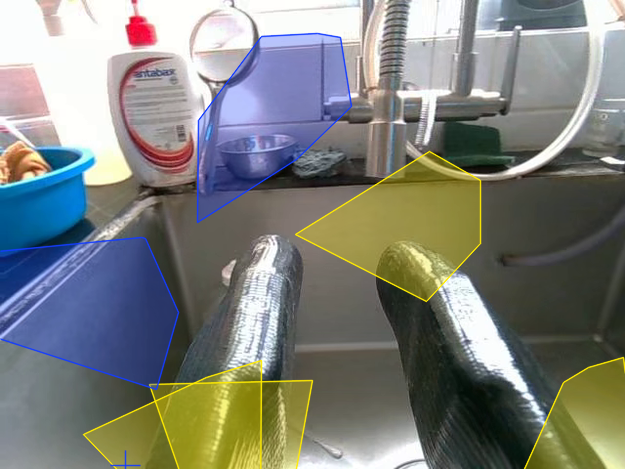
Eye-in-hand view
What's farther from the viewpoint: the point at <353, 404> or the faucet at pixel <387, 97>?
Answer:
point at <353, 404>
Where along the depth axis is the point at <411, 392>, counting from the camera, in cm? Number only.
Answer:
7.8
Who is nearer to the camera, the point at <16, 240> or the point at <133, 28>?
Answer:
point at <16, 240>
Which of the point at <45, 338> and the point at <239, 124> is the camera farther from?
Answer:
point at <239, 124>
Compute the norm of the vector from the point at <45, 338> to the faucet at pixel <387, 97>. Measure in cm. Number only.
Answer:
25.5
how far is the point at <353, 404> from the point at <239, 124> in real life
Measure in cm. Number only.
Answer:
33.9
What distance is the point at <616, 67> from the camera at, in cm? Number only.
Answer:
39.0
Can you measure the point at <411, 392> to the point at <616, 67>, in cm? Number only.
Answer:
46.6
